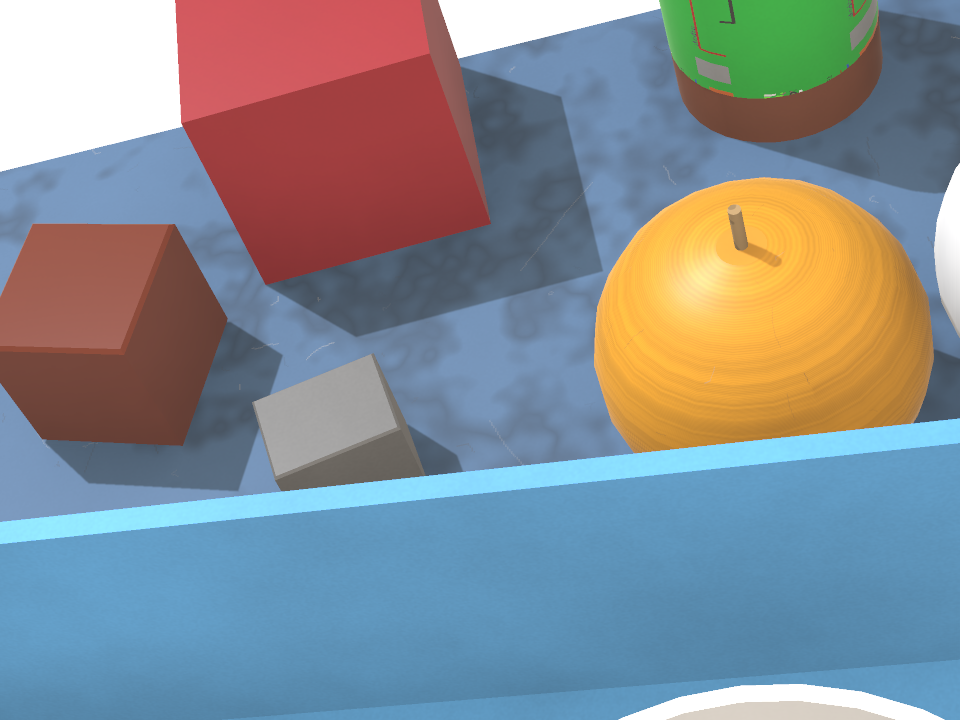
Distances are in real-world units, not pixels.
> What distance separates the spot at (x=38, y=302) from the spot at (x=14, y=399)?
It's about 1.0 inches.
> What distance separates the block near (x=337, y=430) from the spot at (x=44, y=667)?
It's about 3.0 inches.
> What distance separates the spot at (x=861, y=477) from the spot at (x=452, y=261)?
It's about 6.4 inches.
